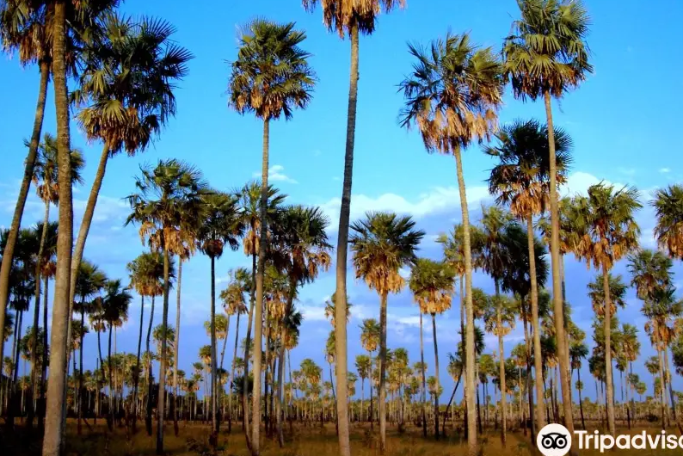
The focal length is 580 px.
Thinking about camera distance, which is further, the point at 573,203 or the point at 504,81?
the point at 573,203

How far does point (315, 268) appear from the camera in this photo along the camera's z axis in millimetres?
34410

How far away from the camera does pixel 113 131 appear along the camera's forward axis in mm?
17175

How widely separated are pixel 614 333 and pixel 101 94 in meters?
67.6

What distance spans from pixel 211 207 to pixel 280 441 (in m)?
14.1

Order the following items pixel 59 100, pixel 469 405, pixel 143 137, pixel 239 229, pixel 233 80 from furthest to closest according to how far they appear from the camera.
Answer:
pixel 239 229 → pixel 233 80 → pixel 469 405 → pixel 143 137 → pixel 59 100

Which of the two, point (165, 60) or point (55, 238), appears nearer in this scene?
point (165, 60)

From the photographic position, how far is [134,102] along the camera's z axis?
17.9 m

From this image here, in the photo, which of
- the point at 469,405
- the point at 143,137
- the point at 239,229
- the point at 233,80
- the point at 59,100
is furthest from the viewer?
the point at 239,229

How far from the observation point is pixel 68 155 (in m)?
13.0

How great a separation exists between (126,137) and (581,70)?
1724cm

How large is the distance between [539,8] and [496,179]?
8904 millimetres

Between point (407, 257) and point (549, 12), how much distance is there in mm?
16613

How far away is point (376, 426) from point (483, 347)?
91.3 ft

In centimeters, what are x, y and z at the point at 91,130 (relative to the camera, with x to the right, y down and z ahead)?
(-728, -284, 1699)

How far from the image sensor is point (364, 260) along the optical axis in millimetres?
35272

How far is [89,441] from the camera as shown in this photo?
102 feet

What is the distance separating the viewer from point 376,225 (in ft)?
114

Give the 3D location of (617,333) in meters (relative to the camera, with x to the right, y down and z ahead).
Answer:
(33.03, 12.62, 69.99)

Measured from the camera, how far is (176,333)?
124 ft

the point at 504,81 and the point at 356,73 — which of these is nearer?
the point at 356,73

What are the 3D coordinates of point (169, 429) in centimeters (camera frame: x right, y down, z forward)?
(-1299, 1520, 4422)

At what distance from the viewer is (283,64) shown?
2543cm
